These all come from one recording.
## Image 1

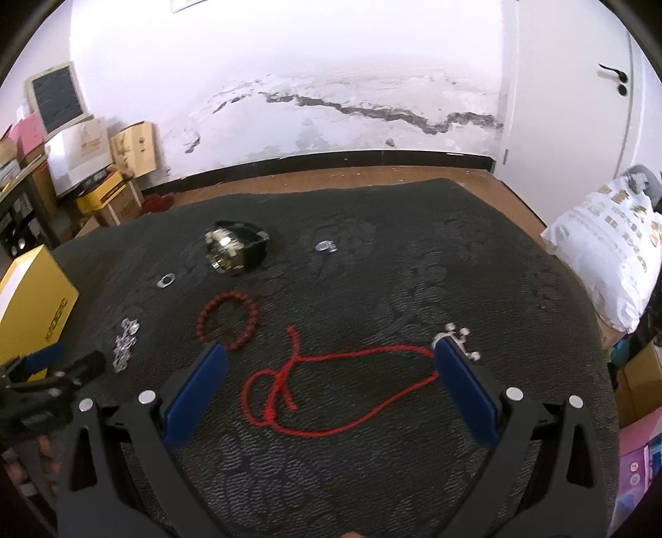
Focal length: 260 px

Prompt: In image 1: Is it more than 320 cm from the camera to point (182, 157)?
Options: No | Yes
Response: No

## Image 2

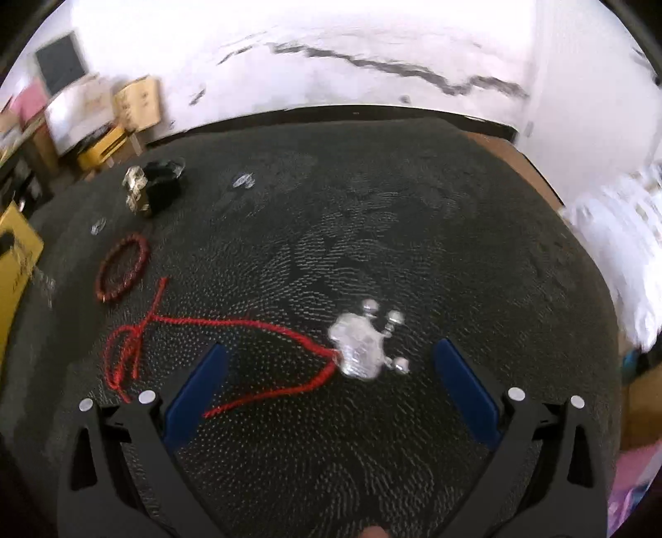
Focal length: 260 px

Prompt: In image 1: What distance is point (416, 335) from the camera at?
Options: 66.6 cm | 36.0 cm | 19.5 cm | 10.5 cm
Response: 19.5 cm

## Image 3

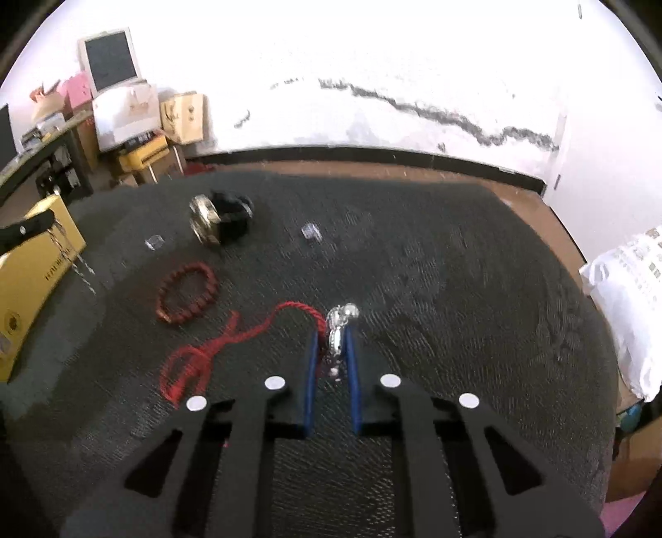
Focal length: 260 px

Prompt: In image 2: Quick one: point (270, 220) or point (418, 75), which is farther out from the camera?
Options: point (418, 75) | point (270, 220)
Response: point (418, 75)

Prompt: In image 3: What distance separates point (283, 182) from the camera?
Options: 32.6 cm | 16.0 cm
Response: 32.6 cm

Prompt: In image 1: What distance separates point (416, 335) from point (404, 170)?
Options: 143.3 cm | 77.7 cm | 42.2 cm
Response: 143.3 cm

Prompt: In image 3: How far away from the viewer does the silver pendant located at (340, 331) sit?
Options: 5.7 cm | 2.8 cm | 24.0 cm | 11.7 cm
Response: 11.7 cm

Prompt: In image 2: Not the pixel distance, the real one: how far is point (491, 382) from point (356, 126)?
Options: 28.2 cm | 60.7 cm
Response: 28.2 cm

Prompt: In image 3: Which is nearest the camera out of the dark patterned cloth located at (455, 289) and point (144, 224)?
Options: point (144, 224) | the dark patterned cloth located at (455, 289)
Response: the dark patterned cloth located at (455, 289)

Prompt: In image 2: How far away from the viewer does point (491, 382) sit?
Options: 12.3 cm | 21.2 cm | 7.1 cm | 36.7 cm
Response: 7.1 cm

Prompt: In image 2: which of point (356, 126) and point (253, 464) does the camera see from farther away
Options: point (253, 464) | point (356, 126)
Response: point (356, 126)

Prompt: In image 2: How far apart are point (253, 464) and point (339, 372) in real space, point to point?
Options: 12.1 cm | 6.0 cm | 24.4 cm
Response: 6.0 cm

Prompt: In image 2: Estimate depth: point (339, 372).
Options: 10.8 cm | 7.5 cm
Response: 10.8 cm

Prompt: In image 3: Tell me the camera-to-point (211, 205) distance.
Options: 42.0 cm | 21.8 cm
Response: 21.8 cm

